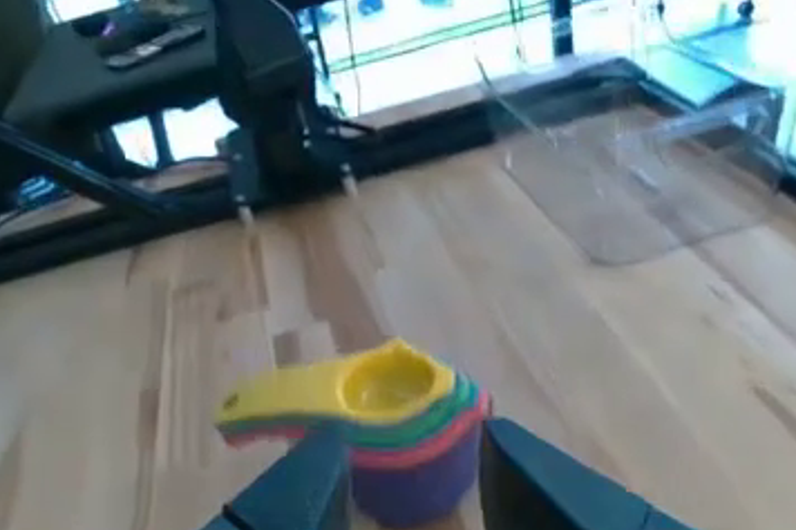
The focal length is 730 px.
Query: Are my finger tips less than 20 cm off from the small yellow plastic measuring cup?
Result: no
